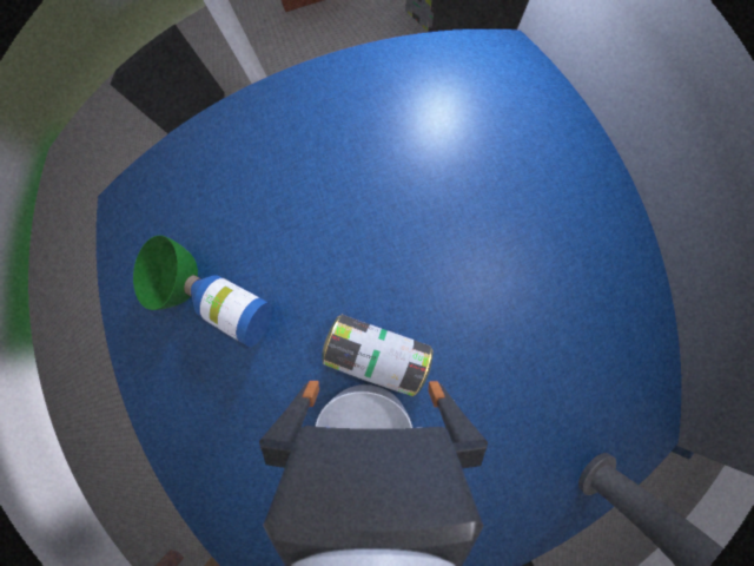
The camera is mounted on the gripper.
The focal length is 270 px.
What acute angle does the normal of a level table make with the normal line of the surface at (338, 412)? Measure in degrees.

0 deg

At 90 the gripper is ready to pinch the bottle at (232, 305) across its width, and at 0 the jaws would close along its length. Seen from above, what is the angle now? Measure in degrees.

23 deg

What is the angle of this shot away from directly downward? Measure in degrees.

6 deg

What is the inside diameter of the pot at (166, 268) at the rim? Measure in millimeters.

112 mm

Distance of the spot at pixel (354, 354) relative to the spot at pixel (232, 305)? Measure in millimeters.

163 mm

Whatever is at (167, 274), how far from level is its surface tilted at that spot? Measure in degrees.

2 deg

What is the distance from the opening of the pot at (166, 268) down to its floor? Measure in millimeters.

60 mm

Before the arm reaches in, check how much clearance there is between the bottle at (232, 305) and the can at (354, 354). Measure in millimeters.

95 mm

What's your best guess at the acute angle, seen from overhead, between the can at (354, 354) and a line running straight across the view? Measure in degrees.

20 deg

